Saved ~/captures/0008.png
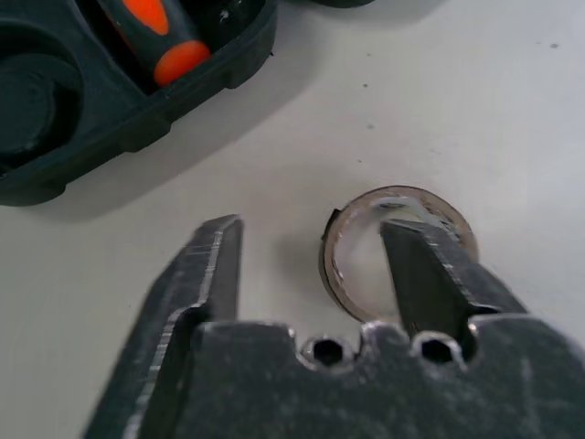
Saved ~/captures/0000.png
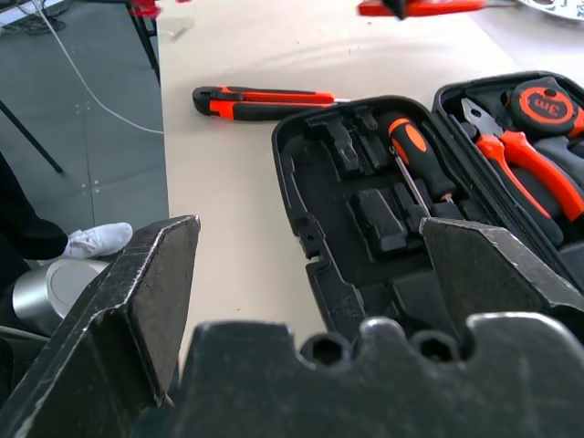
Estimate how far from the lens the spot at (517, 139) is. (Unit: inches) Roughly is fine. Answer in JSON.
{"value_in": 11}

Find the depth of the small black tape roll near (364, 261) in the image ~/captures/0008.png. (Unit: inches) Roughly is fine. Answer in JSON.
{"value_in": 5}

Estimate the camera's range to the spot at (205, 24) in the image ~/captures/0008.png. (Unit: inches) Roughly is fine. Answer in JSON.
{"value_in": 5}

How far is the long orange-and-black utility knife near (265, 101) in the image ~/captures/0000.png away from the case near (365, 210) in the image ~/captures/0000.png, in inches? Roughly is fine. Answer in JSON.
{"value_in": 6}

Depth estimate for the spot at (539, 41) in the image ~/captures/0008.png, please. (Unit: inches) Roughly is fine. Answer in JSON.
{"value_in": 6}

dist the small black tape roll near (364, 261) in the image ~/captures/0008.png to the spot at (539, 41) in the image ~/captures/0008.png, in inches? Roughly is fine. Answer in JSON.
{"value_in": 5}

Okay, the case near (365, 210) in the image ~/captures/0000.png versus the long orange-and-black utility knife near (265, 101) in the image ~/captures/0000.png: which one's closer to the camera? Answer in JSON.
{"value": "case"}

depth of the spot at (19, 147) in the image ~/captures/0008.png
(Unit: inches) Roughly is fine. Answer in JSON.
{"value_in": 5}

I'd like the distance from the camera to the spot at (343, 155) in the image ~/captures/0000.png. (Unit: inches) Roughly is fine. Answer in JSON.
{"value_in": 11}

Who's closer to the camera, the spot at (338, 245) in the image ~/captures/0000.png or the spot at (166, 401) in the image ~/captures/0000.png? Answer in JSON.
{"value": "spot at (166, 401) in the image ~/captures/0000.png"}

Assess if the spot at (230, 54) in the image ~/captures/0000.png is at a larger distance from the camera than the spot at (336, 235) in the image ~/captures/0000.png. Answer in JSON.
{"value": true}

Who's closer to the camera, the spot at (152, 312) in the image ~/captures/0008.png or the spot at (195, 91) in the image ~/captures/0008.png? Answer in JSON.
{"value": "spot at (152, 312) in the image ~/captures/0008.png"}

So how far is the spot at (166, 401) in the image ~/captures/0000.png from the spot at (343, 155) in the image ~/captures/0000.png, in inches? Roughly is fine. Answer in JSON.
{"value_in": 10}

